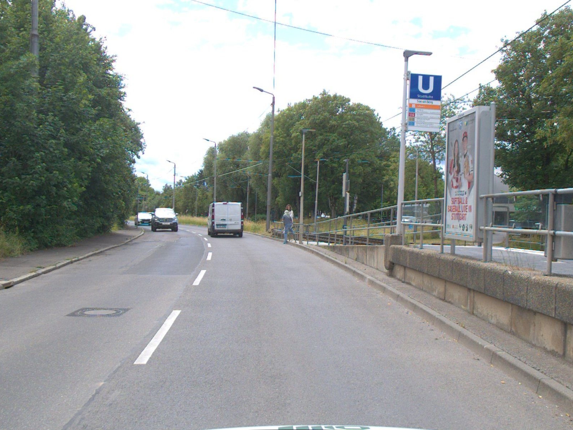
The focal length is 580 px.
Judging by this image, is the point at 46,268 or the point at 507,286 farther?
the point at 46,268

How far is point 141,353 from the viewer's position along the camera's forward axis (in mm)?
6254

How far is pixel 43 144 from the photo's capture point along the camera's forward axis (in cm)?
1799

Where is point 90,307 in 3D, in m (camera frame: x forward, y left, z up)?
(9.34, 3.15, -1.41)

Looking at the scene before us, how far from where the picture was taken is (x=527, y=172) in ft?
119

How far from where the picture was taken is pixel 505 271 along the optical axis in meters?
6.84

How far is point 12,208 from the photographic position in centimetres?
1760

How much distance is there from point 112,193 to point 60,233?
21.9 feet

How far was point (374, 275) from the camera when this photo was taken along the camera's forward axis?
1292 centimetres

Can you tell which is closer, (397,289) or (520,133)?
(397,289)

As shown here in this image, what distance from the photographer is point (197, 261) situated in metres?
17.4

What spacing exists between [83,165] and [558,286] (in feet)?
59.2

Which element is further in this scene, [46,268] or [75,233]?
[75,233]

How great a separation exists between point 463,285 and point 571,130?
80.9 ft

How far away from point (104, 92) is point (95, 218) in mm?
5600

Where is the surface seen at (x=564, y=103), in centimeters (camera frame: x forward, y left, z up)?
(3253, -1576, 600)

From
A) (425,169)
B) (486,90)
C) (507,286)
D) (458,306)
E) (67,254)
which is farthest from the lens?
(425,169)

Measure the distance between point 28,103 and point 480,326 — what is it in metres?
15.6

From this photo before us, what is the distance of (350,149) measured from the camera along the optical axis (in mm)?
69229

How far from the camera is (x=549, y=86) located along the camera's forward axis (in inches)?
1415

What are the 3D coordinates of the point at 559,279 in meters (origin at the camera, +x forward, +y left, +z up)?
(5.81, -2.76, -0.62)

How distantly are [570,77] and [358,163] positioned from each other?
39.6 metres

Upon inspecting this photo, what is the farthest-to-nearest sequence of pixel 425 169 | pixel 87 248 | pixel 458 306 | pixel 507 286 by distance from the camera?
pixel 425 169, pixel 87 248, pixel 458 306, pixel 507 286
